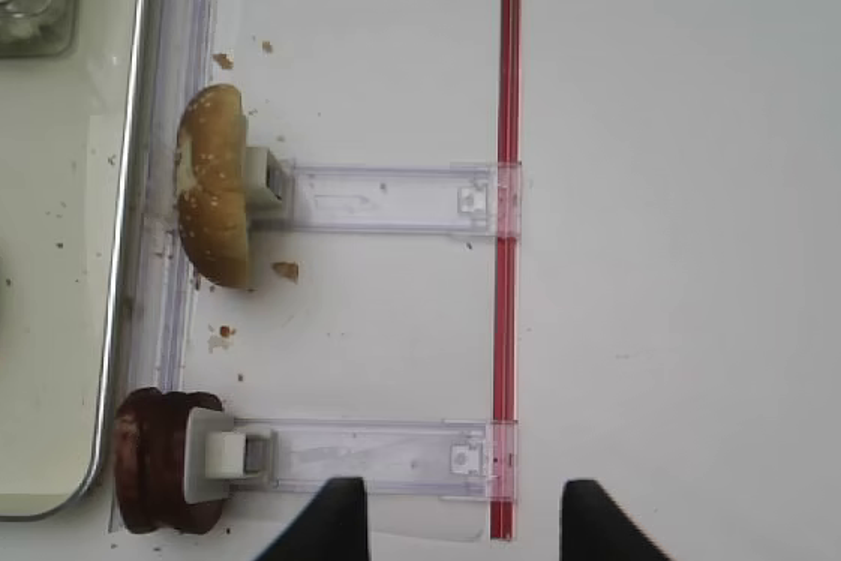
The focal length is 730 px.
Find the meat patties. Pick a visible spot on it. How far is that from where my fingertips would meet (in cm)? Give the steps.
Where the fingertips would meet: at (464, 537), depth ≈ 11.9 cm
Meat patties: at (155, 462), depth ≈ 29.9 cm
Ahead = object depth - fingertip depth = 29.9 - 11.9 = 18.0 cm
Right of the fingertips ≈ -12.6 cm
Down from the fingertips ≈ 1.9 cm
Distance = sqrt(ahead^2 + right^2 + down^2) = sqrt(18.0^2 + (-12.6)^2 + 1.9^2) = 22.1 cm
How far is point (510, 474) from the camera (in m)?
0.352
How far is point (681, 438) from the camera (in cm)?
35.6
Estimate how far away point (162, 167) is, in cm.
37.8
